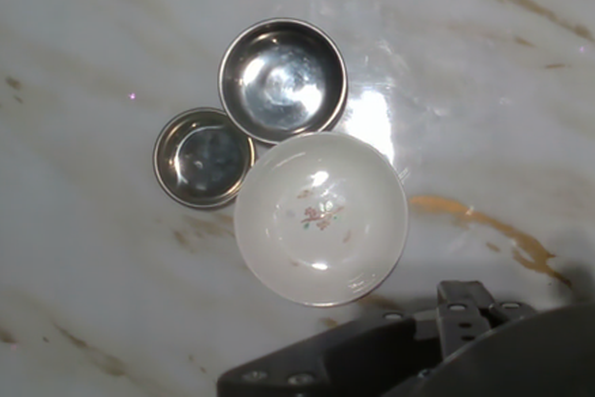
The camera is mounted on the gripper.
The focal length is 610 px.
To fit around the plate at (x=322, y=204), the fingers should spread 10 cm.
